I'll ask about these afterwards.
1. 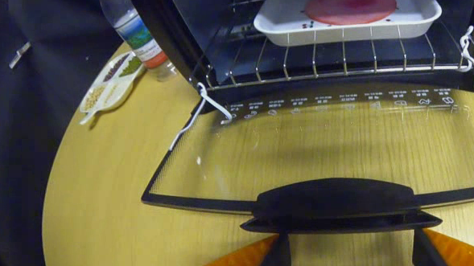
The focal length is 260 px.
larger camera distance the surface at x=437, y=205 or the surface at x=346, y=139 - the surface at x=346, y=139
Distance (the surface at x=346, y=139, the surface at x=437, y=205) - 3.4 inches
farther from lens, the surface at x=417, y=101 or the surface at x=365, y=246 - the surface at x=417, y=101
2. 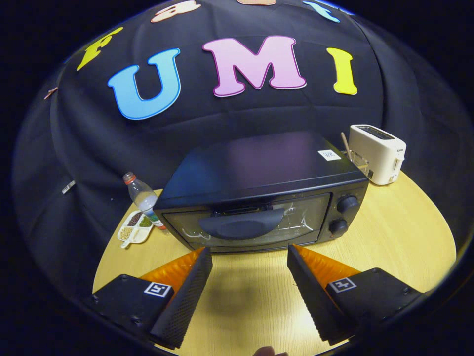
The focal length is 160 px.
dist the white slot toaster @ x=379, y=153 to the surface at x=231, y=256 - 18.9 inches
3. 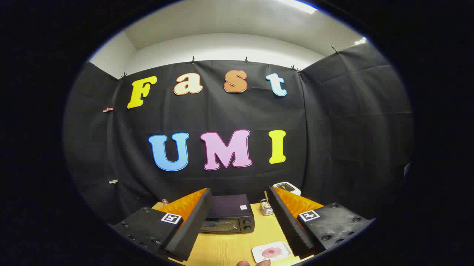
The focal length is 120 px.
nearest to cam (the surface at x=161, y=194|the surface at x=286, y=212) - the surface at x=286, y=212
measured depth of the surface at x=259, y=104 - 35.5 inches
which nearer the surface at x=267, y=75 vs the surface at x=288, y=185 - the surface at x=288, y=185
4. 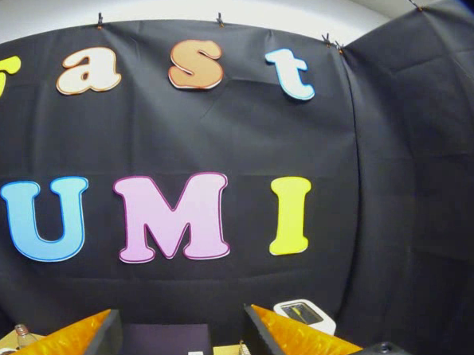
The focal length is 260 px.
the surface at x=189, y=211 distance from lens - 26.8 inches
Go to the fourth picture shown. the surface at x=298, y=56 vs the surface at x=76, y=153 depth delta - 10.2 inches
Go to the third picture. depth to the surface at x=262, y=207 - 27.1 inches
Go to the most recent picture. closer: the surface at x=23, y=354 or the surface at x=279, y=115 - the surface at x=23, y=354
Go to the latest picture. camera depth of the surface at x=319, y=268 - 31.3 inches
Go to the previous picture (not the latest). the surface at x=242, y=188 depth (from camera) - 32.9 inches
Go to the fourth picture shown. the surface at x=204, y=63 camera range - 29.3 inches
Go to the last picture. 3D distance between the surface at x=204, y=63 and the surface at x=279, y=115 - 11.8 inches
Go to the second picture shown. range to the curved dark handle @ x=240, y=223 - 6.8 inches
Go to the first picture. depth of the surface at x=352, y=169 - 6.4 inches
